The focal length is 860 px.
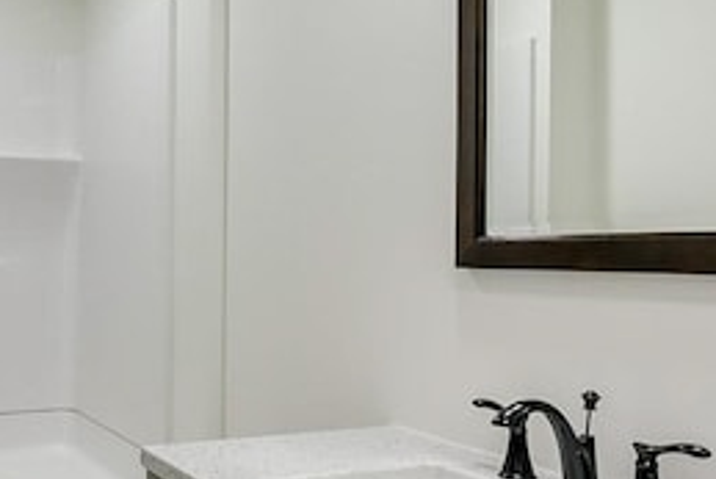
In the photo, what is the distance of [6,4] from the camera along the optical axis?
3.07 m

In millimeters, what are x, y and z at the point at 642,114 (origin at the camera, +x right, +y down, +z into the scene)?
(380, -171, 1314)

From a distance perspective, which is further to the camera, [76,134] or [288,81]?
[76,134]

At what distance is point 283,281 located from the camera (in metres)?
2.04

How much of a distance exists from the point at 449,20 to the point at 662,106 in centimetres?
45

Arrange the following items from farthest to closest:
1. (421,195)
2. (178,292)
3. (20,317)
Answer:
(20,317), (178,292), (421,195)

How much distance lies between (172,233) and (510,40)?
130cm

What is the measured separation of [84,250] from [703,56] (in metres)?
2.41

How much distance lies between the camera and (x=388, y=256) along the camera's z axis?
173cm

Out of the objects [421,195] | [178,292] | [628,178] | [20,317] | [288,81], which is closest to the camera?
[628,178]

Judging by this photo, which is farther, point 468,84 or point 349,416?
point 349,416

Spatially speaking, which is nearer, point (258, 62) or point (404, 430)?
point (404, 430)

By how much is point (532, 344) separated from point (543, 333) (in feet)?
0.09

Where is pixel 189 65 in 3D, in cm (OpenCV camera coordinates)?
(-48, -49, 240)

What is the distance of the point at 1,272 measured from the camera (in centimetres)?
305

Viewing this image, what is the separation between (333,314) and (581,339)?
24.8 inches

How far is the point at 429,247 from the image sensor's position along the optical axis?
164 centimetres

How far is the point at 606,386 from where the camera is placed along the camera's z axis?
4.37 feet

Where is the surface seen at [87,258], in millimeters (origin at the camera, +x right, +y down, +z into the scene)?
(-1017, 72, 3099)

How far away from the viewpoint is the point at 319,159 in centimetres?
192

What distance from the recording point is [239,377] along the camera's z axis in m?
2.19

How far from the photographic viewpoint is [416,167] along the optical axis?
1670mm

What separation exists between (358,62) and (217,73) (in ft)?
1.99
